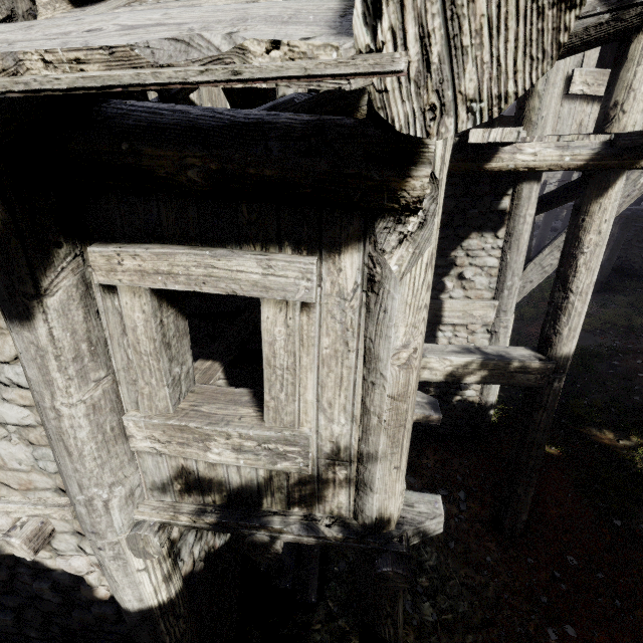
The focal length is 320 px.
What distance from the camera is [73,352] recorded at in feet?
6.64

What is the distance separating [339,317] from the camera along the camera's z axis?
6.30 ft

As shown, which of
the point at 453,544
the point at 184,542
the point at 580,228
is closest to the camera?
the point at 184,542

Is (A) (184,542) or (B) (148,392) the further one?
(A) (184,542)

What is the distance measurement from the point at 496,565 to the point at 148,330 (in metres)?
6.65

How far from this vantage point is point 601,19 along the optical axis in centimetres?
293

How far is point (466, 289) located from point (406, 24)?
20.3ft

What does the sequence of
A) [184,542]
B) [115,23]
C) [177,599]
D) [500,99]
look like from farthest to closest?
[184,542] > [177,599] > [115,23] > [500,99]

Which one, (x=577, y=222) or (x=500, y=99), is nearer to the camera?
(x=500, y=99)

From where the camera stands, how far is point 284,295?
1812mm

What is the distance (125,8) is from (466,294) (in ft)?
20.6

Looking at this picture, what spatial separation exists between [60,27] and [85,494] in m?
2.79

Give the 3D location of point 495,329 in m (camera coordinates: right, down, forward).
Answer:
(3.58, 0.15, 6.60)

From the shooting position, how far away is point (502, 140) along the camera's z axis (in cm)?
312

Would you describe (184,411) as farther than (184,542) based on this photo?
No

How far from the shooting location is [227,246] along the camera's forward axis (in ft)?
6.14

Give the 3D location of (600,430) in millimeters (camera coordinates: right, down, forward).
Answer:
(6097, 2384, 7031)

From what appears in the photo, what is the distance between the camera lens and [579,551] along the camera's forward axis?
5332 mm

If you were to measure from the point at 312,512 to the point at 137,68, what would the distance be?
9.44 ft

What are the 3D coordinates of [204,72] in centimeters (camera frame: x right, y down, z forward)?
(-33, -71, 92)

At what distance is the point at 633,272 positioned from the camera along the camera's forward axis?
523 inches

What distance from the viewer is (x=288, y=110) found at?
348 centimetres

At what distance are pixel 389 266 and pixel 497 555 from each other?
638 cm
